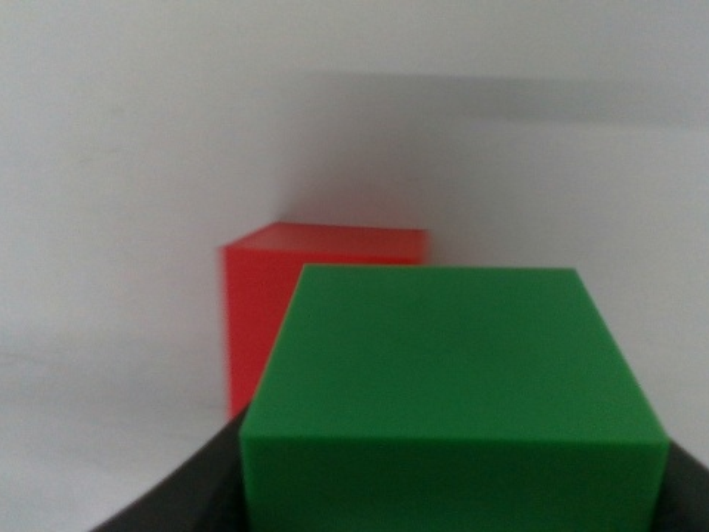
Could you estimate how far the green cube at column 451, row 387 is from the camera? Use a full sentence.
The camera is separated from the green cube at column 451, row 387 by 8.6cm.
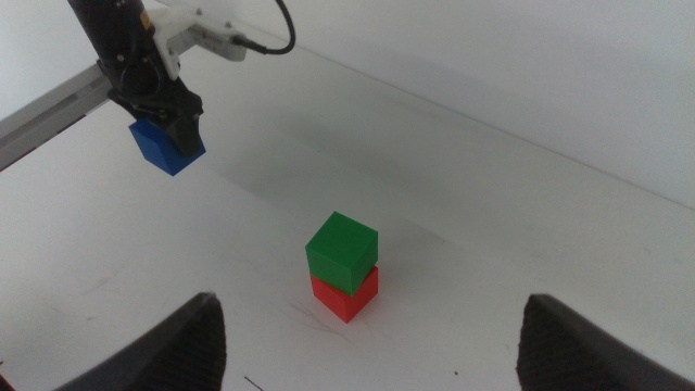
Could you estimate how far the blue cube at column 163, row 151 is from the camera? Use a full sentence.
The camera is separated from the blue cube at column 163, row 151 by 49.4cm.
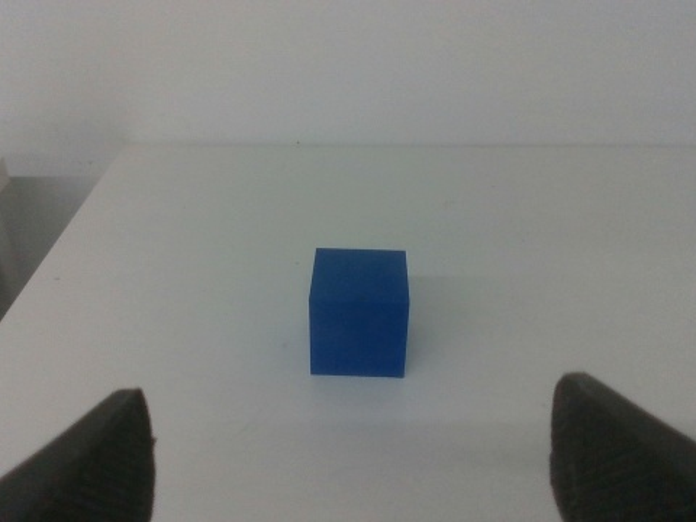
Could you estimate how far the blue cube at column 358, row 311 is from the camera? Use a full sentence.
The camera is separated from the blue cube at column 358, row 311 by 32.7cm.
